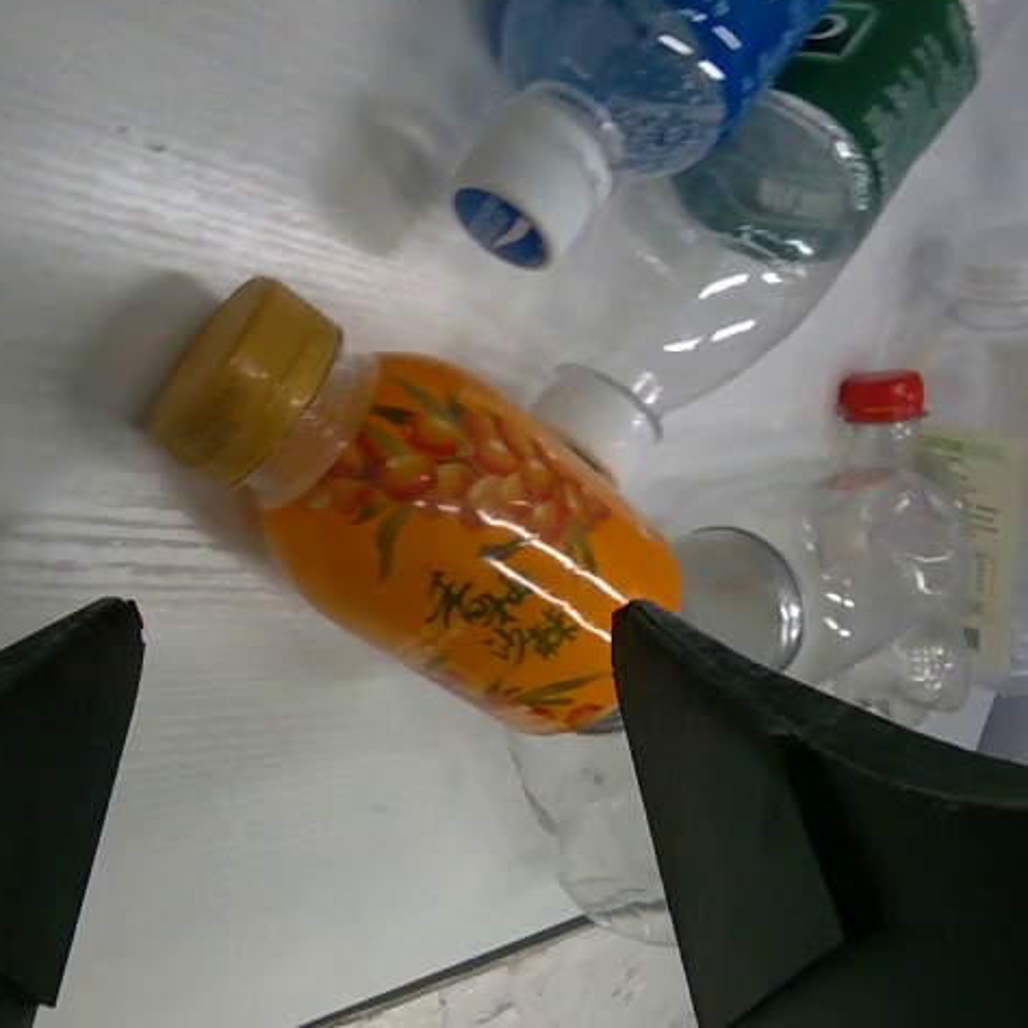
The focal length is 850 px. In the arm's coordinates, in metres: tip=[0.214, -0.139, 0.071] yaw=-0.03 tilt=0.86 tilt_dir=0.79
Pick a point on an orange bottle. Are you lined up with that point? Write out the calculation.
Orange bottle: at (430, 517)
Spot straight below the gripper: (298, 570)
Gap right in the picture ≈ 0.018 m
Gap up in the picture ≈ 0.013 m
Picture right, in the arm's axes = (cos(yaw), sin(yaw)) = (cos(-0.03), sin(-0.03)) = (1.000, -0.030)
Picture up, in the arm's axes = (-sin(yaw), cos(yaw)) = (0.030, 1.000)
Move = gap right × picture right + gap up × picture up = 0.018 × (1.000, -0.030) + 0.013 × (0.030, 1.000) = (0.018, 0.012) m
Goal = tip + move = (0.214, -0.139) + (0.018, 0.012) = (0.232, -0.127) m
Length of the move = √(0.018² + 0.012²) = 0.022 m
Lined up (within 0.02 m)? 0.022 ≥ 0.02, so no
